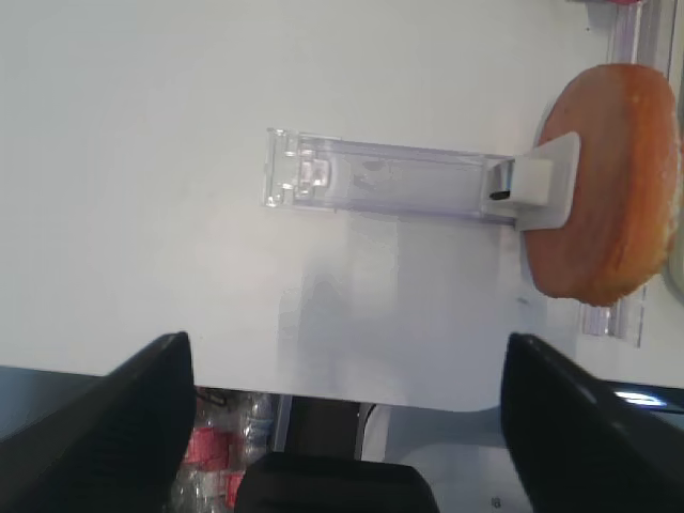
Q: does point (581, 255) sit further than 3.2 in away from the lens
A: yes
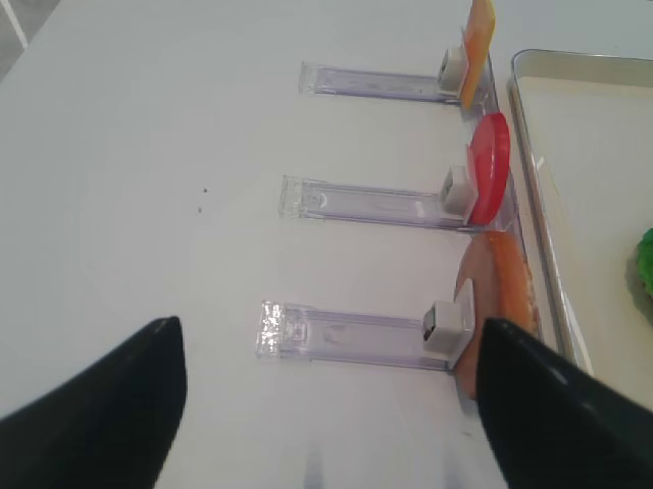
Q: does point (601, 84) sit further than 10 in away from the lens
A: yes
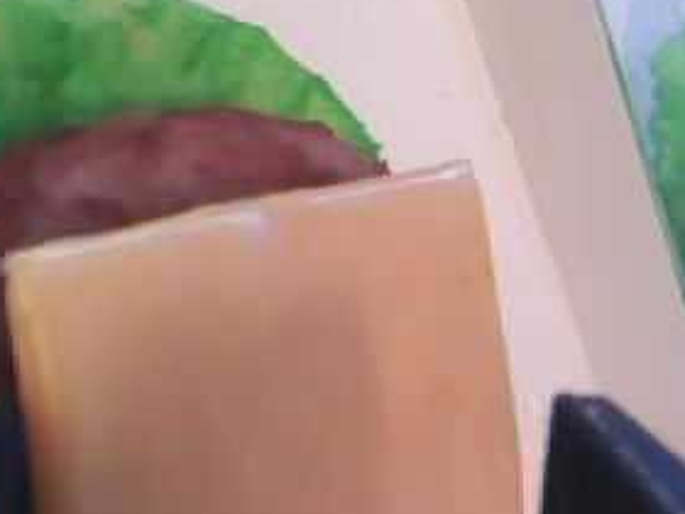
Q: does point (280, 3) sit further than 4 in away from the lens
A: yes
